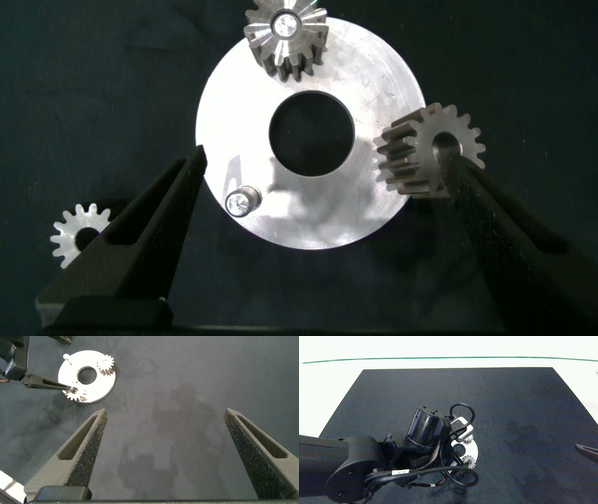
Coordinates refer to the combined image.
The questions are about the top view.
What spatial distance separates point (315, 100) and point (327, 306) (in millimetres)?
126

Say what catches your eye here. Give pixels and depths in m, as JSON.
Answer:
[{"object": "flat white round metal disc", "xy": [308, 219], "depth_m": 0.178}, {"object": "black mat", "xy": [113, 84], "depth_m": 0.182}]

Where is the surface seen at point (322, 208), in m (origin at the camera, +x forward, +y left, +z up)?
(0.178, -0.014, -0.024)

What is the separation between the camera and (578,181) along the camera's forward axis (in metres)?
0.18

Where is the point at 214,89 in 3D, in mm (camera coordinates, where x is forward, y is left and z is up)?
(176, 49, 45)

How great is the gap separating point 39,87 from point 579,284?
0.26 metres

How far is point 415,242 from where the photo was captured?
0.19 metres

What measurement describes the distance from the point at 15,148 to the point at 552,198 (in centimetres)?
33.1

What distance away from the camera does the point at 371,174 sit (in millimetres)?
177

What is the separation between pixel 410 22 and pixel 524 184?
121mm

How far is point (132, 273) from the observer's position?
6.8cm

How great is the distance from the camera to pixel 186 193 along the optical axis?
10.3 cm

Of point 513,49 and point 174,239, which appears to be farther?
point 513,49

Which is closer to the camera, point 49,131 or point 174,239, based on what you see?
point 174,239

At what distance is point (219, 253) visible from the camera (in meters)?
0.19

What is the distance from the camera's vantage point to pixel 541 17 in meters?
0.18

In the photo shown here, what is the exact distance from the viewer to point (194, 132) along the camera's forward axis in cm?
18.3

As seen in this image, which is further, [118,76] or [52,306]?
[118,76]
